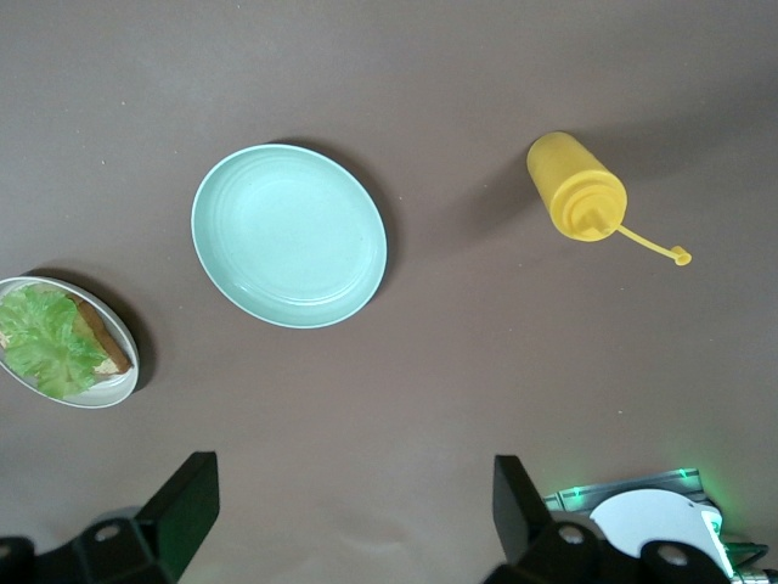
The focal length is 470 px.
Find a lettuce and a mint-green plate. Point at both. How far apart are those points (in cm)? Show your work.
Lettuce: pixel (50, 349), depth: about 59.1 cm
Mint-green plate: pixel (289, 237), depth: about 50.2 cm
Gap in the image plane: about 34.9 cm
Depth gap = 59.1 - 50.2 = 8.9 cm
Straight-line distance = sqrt(gap in the image plane^2 + depth gap^2) = sqrt(34.9^2 + 8.9^2) = 36.0 cm
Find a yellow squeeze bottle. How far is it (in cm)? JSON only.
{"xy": [585, 197], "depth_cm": 30.8}
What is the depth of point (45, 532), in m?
1.002
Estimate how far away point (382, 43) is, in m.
0.389
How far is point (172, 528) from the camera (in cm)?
11.8
